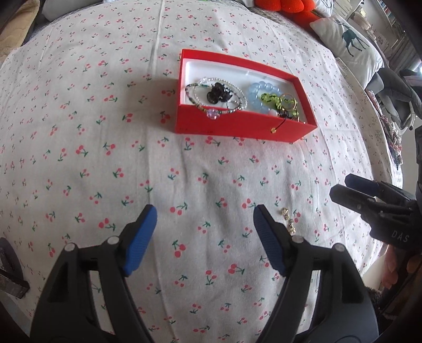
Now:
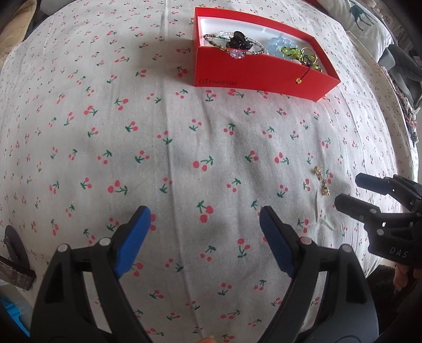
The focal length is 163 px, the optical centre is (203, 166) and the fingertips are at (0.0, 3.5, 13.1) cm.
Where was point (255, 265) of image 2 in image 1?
[221, 291]
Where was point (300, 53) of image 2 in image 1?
[279, 101]
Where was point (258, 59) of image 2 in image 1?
[233, 116]
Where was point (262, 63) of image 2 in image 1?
[237, 119]
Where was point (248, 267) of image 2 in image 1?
[215, 292]
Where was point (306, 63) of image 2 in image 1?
[284, 111]
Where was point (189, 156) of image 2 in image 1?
[167, 202]
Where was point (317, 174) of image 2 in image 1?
[284, 215]
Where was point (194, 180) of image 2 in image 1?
[171, 223]
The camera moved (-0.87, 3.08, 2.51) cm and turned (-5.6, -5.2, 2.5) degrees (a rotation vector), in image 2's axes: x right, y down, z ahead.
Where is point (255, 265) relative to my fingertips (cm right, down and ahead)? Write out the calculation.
In image 1: (221, 291)
Lens distortion: too large to triangulate
Depth ≈ 11.8 cm
Right of the camera ≈ 4.5 cm
Down from the camera ≈ 8.7 cm
Offset = (right, down, depth) - fingertips = (4.5, 8.7, 11.8) - (0.0, 3.5, 13.1) = (4.5, 5.2, -1.3) cm
Is that point where the fingertips would close? no
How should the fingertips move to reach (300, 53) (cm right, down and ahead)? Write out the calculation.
In image 1: (279, 101)
Lens distortion: too large to triangulate
Depth ≈ 12.7 cm
Right of the camera ≈ 11.0 cm
Down from the camera ≈ -12.9 cm
Offset = (right, down, depth) - fingertips = (11.0, -12.9, 12.7) - (0.0, 3.5, 13.1) = (11.0, -16.4, -0.4) cm
Is that point where the fingertips would close? no
